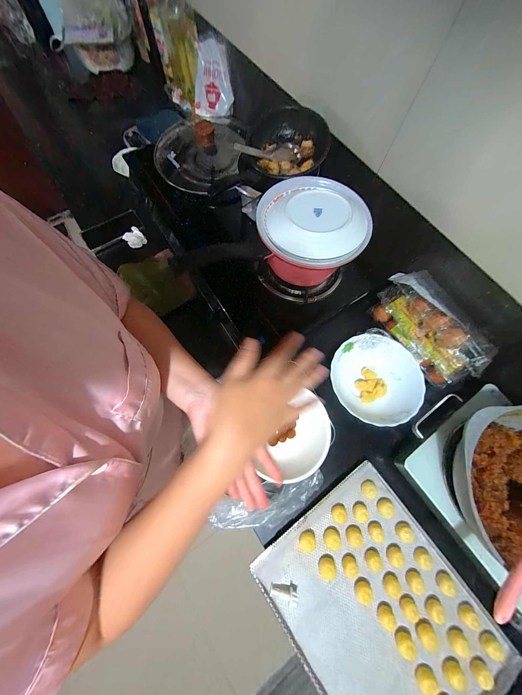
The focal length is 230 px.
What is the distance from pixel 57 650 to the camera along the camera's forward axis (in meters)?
0.175

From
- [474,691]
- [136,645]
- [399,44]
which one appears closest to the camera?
[399,44]

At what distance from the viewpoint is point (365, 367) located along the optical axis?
53.9cm

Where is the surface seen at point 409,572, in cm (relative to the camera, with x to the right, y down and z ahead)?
(28.1, 42.5, 42.6)

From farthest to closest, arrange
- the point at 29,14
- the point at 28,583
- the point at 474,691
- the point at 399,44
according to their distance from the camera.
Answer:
the point at 29,14, the point at 474,691, the point at 399,44, the point at 28,583

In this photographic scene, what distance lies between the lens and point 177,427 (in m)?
0.432

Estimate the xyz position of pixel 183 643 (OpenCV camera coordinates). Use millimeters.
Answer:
(-402, 1527, 1165)

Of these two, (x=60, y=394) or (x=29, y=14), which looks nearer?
(x=60, y=394)

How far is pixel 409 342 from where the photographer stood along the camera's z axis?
0.521 m

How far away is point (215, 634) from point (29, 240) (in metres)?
1.857

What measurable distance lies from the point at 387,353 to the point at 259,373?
39.4 cm

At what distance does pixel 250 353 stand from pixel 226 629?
1.730 metres

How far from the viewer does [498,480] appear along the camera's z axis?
0.394m

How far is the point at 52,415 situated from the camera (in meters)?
0.168

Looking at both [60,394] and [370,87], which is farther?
[370,87]

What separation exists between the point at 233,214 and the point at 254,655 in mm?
1890

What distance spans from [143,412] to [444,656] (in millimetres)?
662

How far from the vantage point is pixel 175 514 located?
0.770 ft

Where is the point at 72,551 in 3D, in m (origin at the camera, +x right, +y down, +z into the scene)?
(-0.143, 0.155, 0.171)

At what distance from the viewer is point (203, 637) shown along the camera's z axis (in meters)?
1.167

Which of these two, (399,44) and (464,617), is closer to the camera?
(399,44)

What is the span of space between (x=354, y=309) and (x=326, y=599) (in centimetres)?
59.9

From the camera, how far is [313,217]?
38.1cm
